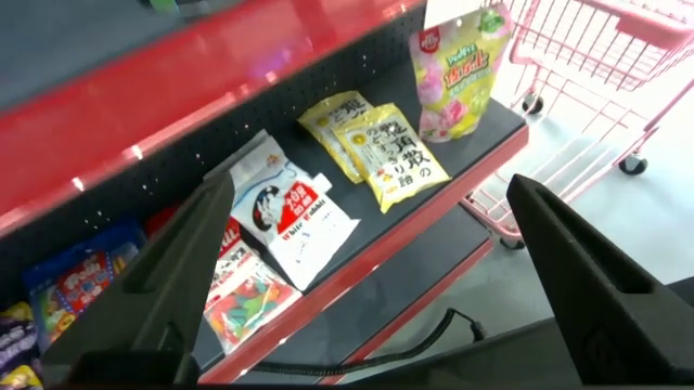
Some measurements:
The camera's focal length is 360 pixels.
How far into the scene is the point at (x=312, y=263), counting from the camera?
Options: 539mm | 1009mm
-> 539mm
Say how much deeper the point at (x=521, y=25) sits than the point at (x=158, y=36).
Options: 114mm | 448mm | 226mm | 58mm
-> 448mm
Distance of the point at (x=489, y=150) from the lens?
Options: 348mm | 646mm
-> 646mm
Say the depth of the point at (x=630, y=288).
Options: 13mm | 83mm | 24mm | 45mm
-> 83mm
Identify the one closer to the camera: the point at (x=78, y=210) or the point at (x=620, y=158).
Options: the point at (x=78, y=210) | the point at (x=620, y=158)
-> the point at (x=78, y=210)
